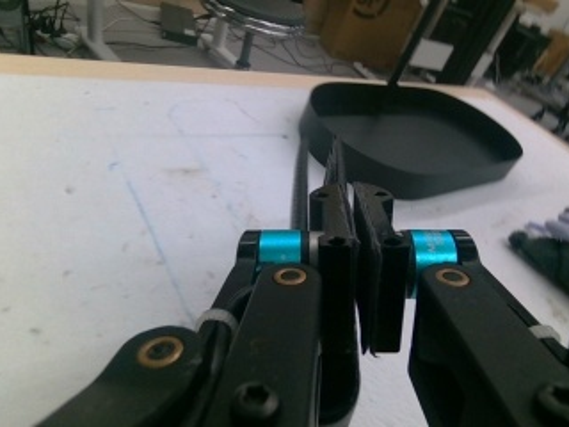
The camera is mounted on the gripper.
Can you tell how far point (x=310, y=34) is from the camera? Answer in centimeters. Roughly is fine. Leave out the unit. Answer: 280
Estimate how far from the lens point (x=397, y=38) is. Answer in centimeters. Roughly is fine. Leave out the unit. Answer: 251
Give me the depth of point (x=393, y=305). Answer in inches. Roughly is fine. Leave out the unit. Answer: 3
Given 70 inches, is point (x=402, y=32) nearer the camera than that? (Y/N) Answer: N
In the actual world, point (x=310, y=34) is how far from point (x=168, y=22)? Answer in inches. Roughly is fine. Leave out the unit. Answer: 45
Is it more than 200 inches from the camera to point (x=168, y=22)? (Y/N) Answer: N
